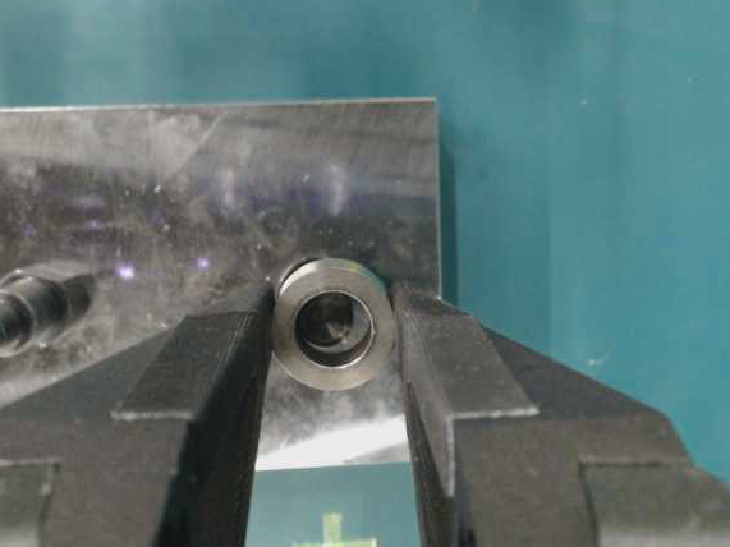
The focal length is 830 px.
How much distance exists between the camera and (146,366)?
4.16 inches

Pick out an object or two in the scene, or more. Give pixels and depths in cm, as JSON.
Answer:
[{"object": "plate", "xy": [196, 189], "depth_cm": 21.8}, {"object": "washer", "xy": [330, 323], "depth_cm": 16.9}]

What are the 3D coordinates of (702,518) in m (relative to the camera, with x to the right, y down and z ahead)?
(0.031, 0.023, 0.078)

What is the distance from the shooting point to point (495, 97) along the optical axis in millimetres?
249

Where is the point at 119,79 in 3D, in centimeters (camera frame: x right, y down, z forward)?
(-7.0, -5.5, 23.7)

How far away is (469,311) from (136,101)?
117mm

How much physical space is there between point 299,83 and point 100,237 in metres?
0.07

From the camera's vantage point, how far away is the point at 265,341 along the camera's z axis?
14.2 centimetres

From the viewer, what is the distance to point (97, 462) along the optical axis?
81 mm

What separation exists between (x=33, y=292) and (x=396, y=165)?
3.82 inches

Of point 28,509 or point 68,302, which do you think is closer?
point 28,509

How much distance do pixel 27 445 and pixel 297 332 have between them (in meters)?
0.08

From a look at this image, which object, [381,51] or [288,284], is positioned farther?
[381,51]

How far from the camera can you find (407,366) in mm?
146

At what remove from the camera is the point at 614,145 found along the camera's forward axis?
0.835ft

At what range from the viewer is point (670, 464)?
8.0 centimetres

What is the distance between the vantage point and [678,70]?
25.4 centimetres

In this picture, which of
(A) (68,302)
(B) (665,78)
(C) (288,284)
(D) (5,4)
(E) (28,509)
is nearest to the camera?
(E) (28,509)
